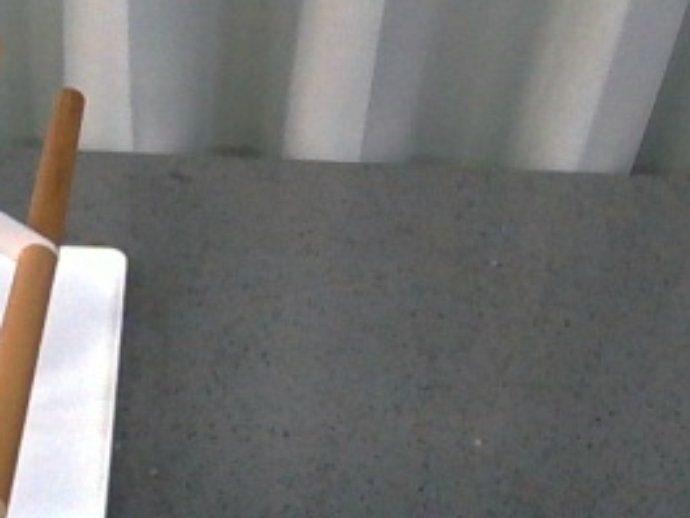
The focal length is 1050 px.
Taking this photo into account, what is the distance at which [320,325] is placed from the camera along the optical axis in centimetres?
55.4

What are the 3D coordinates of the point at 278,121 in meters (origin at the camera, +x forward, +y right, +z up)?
(0.689, -0.045, 0.091)

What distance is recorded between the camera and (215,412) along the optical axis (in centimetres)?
49.3

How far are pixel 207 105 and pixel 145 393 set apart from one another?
0.783ft

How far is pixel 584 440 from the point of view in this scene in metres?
0.515

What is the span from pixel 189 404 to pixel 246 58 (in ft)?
0.853

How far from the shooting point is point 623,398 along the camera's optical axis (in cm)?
54.3

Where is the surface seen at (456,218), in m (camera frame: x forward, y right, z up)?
(0.657, 0.066, 0.026)

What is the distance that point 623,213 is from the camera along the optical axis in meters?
0.690

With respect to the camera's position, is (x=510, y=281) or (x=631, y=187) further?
(x=631, y=187)

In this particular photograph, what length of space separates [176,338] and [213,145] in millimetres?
201

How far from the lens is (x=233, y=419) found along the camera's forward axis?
0.492 meters

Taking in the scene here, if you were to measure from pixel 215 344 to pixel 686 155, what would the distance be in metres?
0.388

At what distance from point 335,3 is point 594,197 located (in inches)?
8.44

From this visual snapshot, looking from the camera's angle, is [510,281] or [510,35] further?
[510,35]

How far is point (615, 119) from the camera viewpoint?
2.273 feet

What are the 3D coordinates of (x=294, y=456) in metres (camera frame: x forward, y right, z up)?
(0.479, -0.024, -0.087)

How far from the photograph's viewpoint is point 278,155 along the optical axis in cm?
70.4

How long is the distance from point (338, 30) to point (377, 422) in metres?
0.245

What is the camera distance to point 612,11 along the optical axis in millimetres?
635
